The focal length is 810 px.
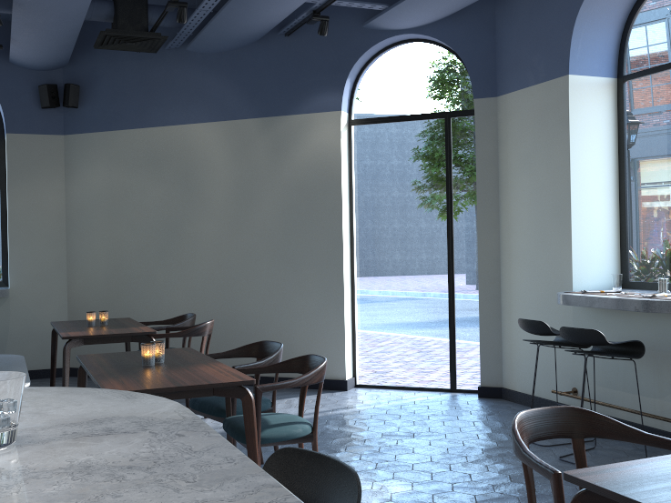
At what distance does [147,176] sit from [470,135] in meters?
3.43

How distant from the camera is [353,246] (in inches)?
311

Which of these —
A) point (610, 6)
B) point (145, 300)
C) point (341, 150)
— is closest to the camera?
point (610, 6)

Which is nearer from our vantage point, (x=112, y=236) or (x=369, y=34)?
(x=369, y=34)

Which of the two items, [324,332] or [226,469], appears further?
[324,332]

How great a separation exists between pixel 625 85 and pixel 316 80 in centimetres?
288

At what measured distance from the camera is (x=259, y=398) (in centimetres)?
394

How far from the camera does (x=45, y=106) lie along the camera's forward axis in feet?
28.8

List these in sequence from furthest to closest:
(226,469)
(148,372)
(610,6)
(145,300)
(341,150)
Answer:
(145,300) > (341,150) > (610,6) > (148,372) > (226,469)

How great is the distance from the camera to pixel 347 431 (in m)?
6.03

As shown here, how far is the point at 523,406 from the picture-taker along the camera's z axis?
6814mm

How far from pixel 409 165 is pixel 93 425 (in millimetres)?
6534

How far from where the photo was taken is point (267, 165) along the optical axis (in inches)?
316

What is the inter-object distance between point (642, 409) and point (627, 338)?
50 centimetres

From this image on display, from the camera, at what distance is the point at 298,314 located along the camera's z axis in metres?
7.91

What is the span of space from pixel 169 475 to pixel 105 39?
7504mm

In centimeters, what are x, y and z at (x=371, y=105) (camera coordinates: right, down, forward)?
(34, -142, 782)

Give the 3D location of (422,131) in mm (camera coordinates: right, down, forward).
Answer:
(826, -1136, 7622)

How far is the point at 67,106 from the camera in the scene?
8870 mm

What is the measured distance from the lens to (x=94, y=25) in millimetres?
8799

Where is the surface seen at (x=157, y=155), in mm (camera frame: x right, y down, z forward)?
(-1878, -1016, 8509)

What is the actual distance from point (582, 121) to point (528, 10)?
3.65ft

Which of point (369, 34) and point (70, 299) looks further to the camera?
point (70, 299)
